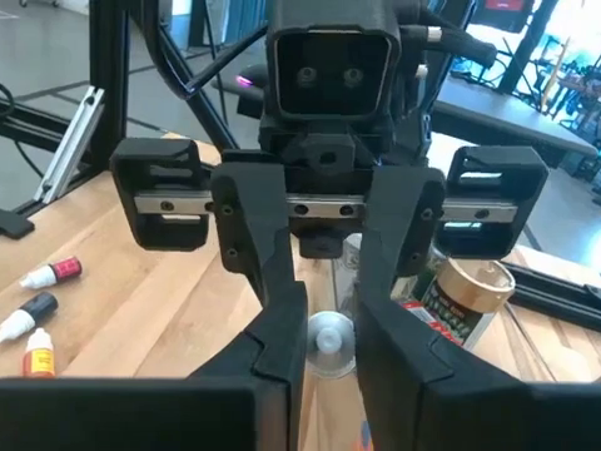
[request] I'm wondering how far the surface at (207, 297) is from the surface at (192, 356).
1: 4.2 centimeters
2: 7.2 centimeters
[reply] 2
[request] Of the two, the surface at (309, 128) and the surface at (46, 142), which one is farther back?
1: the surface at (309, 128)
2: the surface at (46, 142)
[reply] 2
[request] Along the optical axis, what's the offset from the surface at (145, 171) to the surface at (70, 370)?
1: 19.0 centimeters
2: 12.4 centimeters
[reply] 2
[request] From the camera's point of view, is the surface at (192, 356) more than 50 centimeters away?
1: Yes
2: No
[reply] 2
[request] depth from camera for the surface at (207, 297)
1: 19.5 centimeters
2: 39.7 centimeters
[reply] 2
